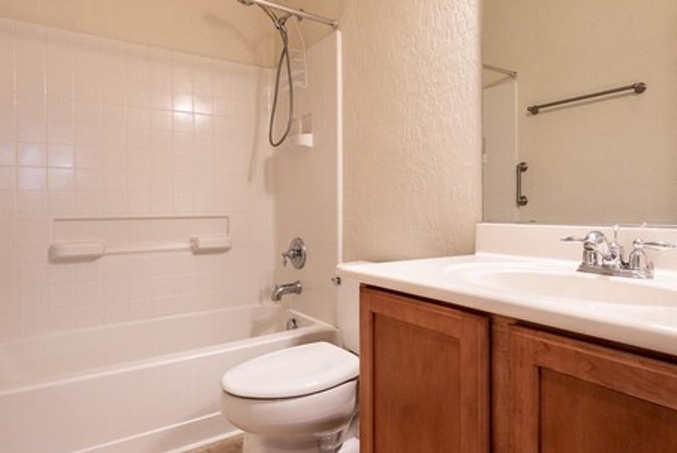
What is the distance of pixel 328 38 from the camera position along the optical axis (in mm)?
1869

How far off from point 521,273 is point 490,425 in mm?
408

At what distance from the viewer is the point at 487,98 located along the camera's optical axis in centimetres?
124

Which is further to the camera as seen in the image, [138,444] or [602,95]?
[138,444]

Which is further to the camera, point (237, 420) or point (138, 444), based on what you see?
point (138, 444)

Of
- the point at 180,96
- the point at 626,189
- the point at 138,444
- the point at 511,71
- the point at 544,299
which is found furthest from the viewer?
the point at 180,96

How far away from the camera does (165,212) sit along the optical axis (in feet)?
6.94

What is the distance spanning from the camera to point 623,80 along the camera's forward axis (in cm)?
96

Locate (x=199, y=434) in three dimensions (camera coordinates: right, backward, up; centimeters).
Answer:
(-54, -163, -81)

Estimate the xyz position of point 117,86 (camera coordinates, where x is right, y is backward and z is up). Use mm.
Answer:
(-1085, -1973, 691)

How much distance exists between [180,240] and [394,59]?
143cm

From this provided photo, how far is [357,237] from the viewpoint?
1.77 metres

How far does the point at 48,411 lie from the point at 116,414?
204 mm

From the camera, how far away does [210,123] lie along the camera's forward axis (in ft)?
7.29

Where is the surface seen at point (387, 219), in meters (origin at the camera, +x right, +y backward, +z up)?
(0.19, -1.60, 0.03)

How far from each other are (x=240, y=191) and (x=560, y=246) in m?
1.73

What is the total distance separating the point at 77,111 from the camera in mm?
1888

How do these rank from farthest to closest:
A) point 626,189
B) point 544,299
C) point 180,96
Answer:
point 180,96
point 626,189
point 544,299

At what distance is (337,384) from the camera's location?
48.9 inches

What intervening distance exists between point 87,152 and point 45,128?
0.61ft

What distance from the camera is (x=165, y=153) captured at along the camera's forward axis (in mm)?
2104

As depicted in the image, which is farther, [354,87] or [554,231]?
[354,87]

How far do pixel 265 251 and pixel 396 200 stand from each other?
1115 millimetres
